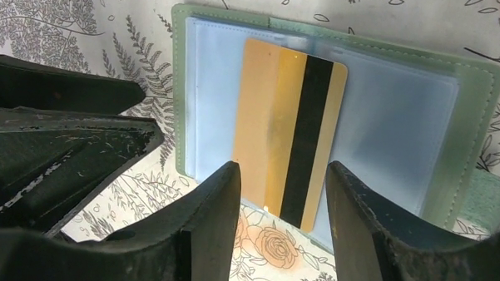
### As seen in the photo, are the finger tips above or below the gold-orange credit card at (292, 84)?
below

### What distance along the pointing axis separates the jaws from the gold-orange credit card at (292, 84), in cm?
3.9 centimetres

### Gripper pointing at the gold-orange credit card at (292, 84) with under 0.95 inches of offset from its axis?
yes

